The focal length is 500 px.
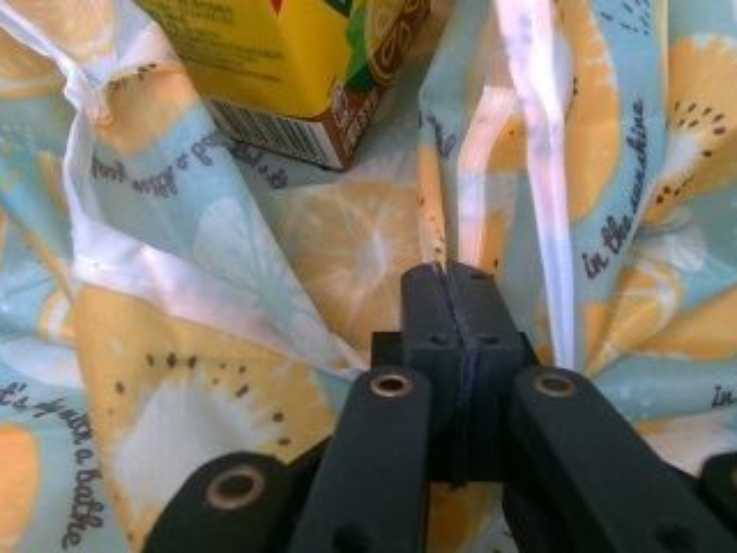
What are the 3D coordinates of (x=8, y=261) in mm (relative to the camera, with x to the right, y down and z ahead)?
(-90, -4, 127)

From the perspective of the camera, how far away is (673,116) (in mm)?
101

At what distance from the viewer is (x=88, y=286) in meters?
0.105

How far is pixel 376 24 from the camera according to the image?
12.5 cm

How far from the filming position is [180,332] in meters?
0.107

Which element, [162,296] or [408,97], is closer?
[162,296]

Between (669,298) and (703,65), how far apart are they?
0.049 m

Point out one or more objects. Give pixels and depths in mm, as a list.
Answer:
- carton (282, 70): 105 mm

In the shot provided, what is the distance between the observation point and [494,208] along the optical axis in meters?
0.093

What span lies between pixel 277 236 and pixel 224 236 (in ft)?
0.094

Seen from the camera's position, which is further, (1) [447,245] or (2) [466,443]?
(1) [447,245]

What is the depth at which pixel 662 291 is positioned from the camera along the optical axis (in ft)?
0.331

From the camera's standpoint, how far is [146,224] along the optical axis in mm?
108

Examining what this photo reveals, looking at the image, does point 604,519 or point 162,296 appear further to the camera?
point 162,296

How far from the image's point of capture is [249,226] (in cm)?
10.1

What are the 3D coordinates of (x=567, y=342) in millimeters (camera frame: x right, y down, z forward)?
(33, 11, 80)

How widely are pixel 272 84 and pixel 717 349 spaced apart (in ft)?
0.367

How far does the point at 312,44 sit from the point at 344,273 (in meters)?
0.055
